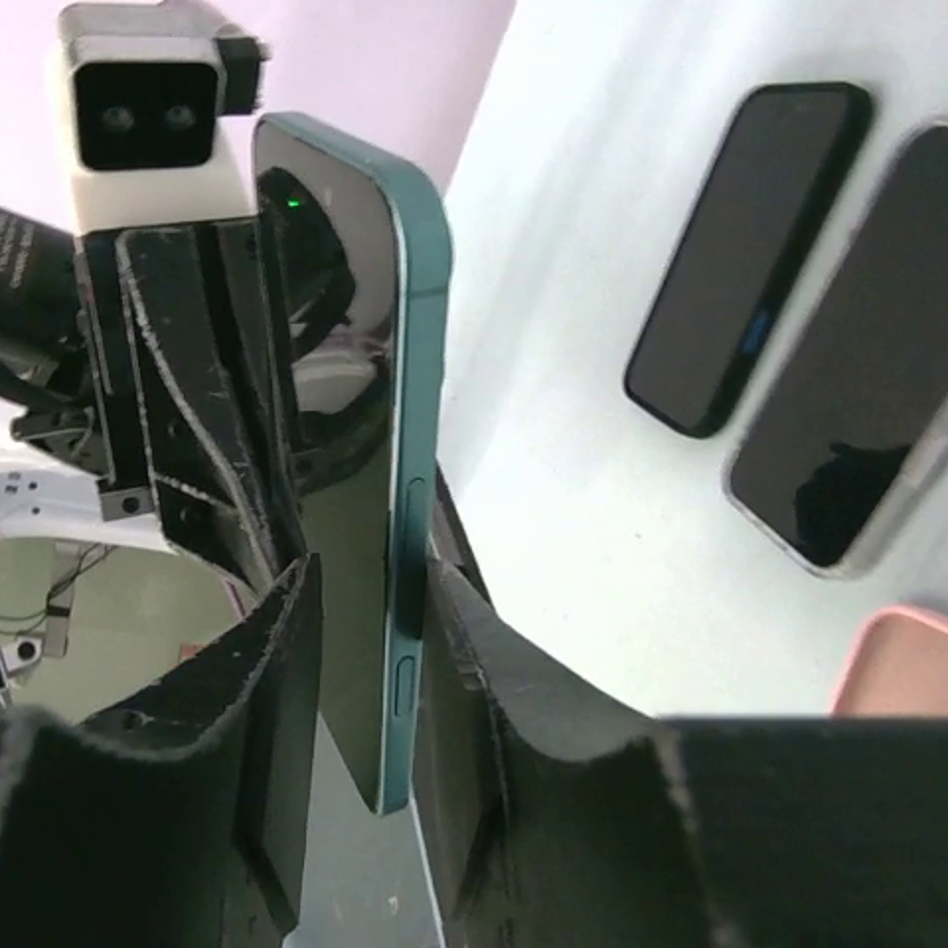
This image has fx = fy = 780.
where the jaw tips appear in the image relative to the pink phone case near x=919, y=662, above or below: above
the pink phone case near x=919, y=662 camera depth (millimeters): 238
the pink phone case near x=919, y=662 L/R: right
